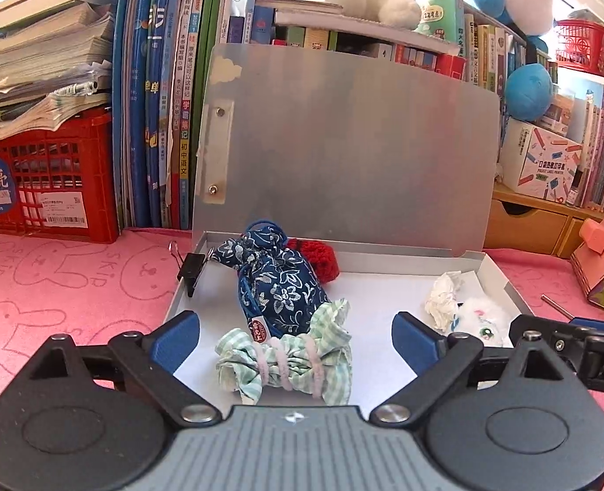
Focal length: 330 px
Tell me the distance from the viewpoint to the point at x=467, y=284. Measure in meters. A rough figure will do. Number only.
0.32
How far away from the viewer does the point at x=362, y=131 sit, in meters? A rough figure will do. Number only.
0.31
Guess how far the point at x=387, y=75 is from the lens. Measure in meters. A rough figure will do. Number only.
0.29
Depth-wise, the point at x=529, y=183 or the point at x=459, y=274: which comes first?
point at x=459, y=274
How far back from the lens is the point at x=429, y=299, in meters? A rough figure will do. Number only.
0.28
